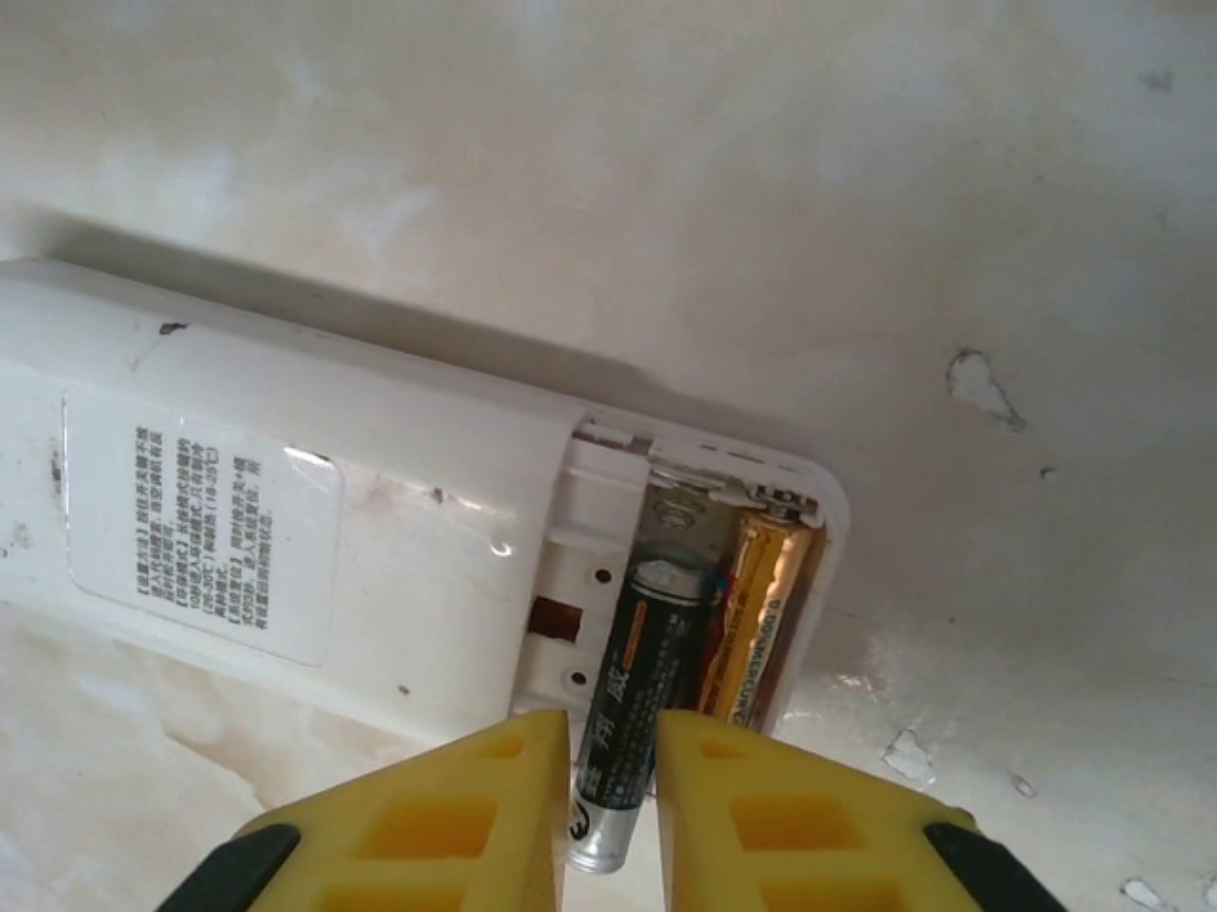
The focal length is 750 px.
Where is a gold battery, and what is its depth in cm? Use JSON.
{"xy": [765, 605], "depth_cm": 9.2}
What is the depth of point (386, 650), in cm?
10.0
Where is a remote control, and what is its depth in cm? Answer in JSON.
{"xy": [286, 513], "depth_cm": 9.7}
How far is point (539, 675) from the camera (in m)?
0.10
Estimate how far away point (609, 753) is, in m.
0.10
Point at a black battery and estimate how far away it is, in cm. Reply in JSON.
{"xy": [637, 656], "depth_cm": 9.5}
